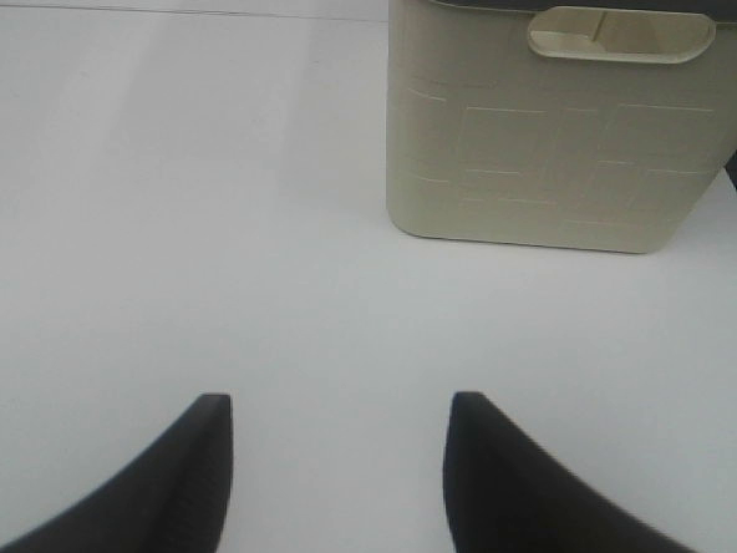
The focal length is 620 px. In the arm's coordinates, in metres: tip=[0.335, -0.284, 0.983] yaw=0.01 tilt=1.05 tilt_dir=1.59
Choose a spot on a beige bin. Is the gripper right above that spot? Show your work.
Beige bin: at (557, 123)
Where the gripper would land: below the image
Error right in the image: about 0.122 m
Error up in the image: about 0.231 m
Image right, in the arm's axes = (cos(yaw), sin(yaw)) = (cos(0.01), sin(0.01)) = (1.000, 0.010)
Image up, in the arm's axes = (-sin(yaw), cos(yaw)) = (-0.010, 1.000)
Move = error right * image right + error up * image up = 0.122 * (1.000, 0.010) + 0.231 * (-0.010, 1.000) = (0.120, 0.232) m
Target = tip + move = (0.335, -0.284) + (0.120, 0.232) = (0.455, -0.052) m
Length of the move = sqrt(0.120^2 + 0.232^2) = 0.261 m
Lined up (within 0.02 m)? 0.261 >= 0.02, so no
